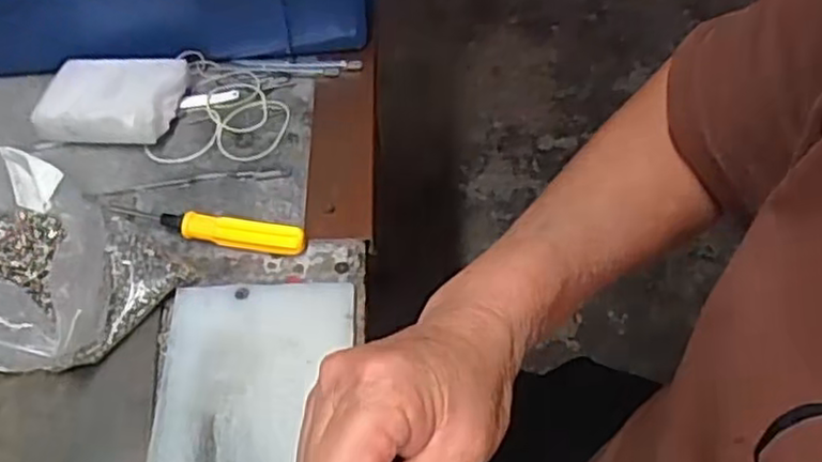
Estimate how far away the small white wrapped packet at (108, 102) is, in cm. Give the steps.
Edge pixels: (37, 102), (179, 102)
Actual span across the view ≈ 9.1 cm
Apparent span = 179 - 37 = 142 px
Focal length ≈ 750 px
Distance from the camera = focal length × actual span / apparent span = 750 × 9.1 / 142 = 48.1 cm
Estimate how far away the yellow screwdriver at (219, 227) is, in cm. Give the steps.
Edge pixels: (110, 209), (305, 238)
Actual span across the view ≈ 11.1 cm
Apparent span = √((305 - 110)² + (238 - 209)²) = 197 px
Distance from the camera = focal length × actual span / apparent span = 750 × 11.1 / 197 = 42.3 cm
